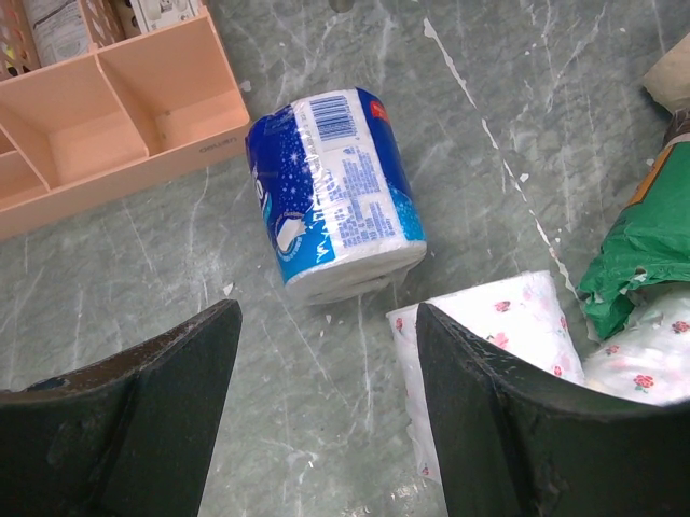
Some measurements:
Input: need distance the spot at pixel 471,191 to the spot at pixel 199,424
Answer in mm.
Output: 306 mm
Input: closest to cam between the spot at pixel 339,223 and the spot at pixel 368,473?
Output: The spot at pixel 339,223
Input: is the spot at pixel 243,354 nearer to camera compared to the spot at pixel 458,18
Answer yes or no.
Output: Yes
Input: What's the depth of the spot at pixel 199,424 in this frame? Answer in mm.
Output: 111 mm
